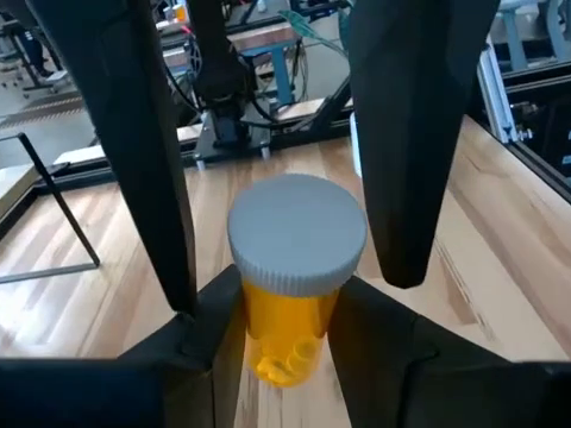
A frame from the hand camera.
[request] By how much does the camera's distance to point (x=83, y=213) exceed its distance to point (x=487, y=235)?
[reply] 7.5 in
[request] By how much does the camera's distance to point (x=20, y=308) exceed its distance to point (x=349, y=331)?
[reply] 13.5 in
[request] By how much does the camera's distance to point (x=111, y=234) exceed its distance to the orange medicine bottle seen at (x=296, y=274)?
[reply] 17.8 in
[request] By how much does the camera's distance to point (x=55, y=226) exceed its distance to point (x=374, y=390)?
[reply] 19.6 in
